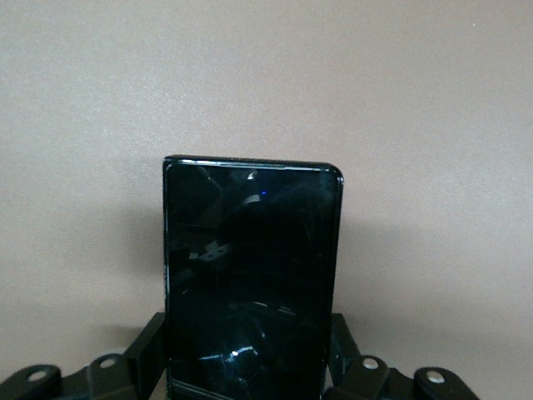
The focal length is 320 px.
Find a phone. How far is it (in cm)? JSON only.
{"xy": [252, 224], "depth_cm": 12.9}
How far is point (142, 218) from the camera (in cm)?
15.3
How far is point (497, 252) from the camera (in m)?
0.179
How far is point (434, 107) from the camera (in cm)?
16.7
